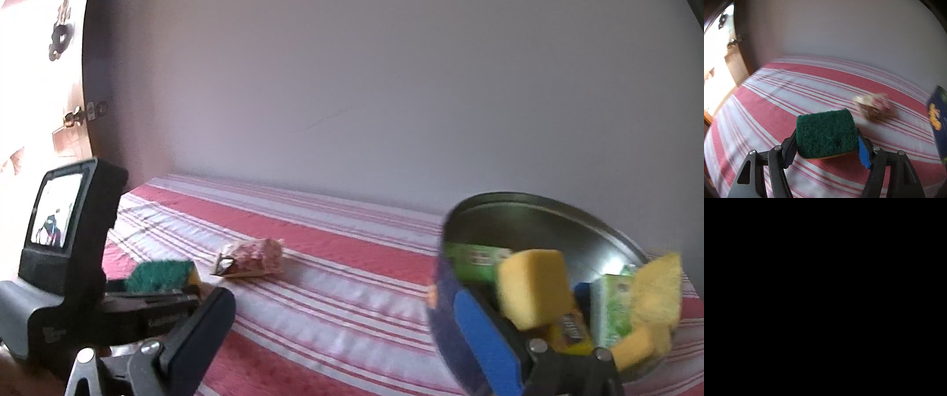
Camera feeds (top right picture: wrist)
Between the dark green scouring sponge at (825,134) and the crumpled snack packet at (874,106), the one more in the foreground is the dark green scouring sponge.
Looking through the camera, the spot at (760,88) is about 20.0cm away.
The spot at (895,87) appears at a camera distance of 18.8cm.
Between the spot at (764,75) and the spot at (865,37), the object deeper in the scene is the spot at (764,75).
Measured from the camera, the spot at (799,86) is 19.0cm away.
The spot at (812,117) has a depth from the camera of 10.0cm.
